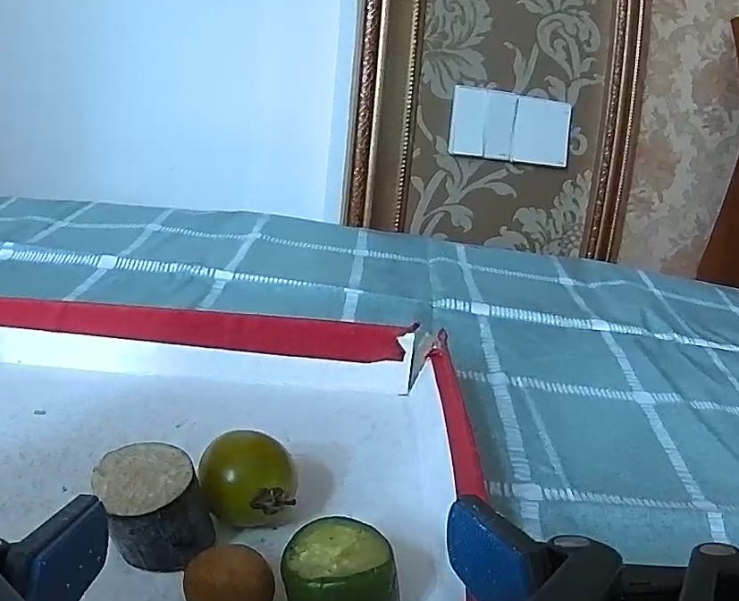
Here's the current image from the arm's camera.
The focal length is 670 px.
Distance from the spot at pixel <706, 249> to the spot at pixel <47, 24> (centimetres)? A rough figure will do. 105 cm.
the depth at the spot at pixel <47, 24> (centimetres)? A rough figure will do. 74 cm.
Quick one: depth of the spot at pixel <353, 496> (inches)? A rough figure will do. 10 in.
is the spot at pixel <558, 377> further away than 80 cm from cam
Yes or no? No.
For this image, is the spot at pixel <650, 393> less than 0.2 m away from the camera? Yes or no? No.
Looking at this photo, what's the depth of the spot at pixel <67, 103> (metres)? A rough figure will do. 0.78 m.
